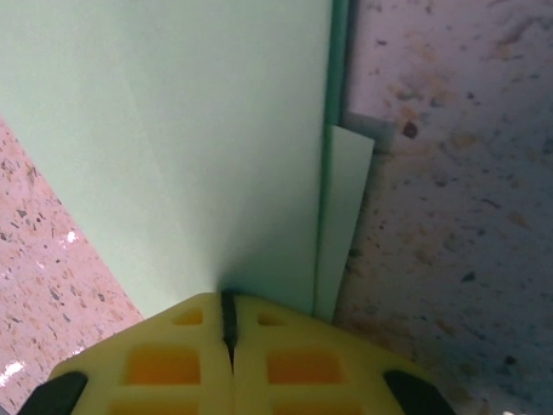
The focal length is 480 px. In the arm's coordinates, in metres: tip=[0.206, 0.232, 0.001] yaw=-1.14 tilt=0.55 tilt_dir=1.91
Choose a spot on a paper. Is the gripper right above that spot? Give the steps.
Paper: pixel (166, 66)
Where the gripper would land: (237, 317)
Error right in the picture: about -0.013 m
Error up in the picture: about 0.049 m
Picture right, in the arm's axes = (cos(yaw), sin(yaw)) = (cos(-1.14), sin(-1.14)) = (0.418, -0.909)
Picture up, in the arm's axes = (-sin(yaw), cos(yaw)) = (0.909, 0.418)
Move = error right * picture right + error up * picture up = -0.013 * (0.418, -0.909) + 0.049 * (0.909, 0.418) = (0.039, 0.032) m
Target = tip + move = (0.206, 0.232) + (0.039, 0.032) = (0.245, 0.264) m
Length of the move = sqrt(0.039^2 + 0.032^2) = 0.050 m
Lined up (within 0.02 m)? 0.050 >= 0.02, so no
